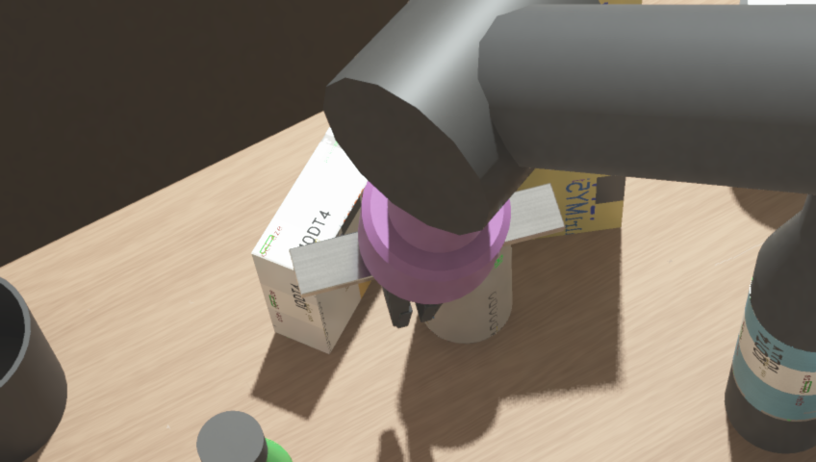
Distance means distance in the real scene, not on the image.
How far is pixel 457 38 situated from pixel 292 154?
0.469 meters

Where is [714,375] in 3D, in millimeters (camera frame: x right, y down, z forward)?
(169, 80, 836)

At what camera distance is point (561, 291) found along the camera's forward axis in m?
0.871

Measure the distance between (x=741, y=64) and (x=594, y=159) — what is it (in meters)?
0.061

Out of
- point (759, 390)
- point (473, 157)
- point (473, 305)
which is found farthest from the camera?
point (473, 305)

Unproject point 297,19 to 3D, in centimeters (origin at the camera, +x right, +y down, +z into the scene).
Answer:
(-9.4, -18.1, 129.9)

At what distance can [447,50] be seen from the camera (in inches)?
18.63

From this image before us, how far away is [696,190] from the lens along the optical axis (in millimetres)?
902

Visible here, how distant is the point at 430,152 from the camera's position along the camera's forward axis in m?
0.478

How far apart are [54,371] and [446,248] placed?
0.311m

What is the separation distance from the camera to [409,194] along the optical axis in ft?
1.675

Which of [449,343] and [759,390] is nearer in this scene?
[759,390]

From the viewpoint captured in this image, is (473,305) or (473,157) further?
(473,305)

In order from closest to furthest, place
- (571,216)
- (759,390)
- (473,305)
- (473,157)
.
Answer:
(473,157), (759,390), (473,305), (571,216)

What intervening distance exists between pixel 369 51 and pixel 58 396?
1.398ft

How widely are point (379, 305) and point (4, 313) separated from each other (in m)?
0.211

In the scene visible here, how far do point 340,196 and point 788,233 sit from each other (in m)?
0.244

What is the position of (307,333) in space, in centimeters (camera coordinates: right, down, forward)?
(-5.6, 5.7, 84.9)

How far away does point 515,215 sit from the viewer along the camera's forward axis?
67.7 centimetres

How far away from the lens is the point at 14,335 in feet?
2.864

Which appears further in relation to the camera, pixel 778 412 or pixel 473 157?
pixel 778 412

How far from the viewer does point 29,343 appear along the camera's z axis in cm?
79.1

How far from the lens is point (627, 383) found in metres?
0.837
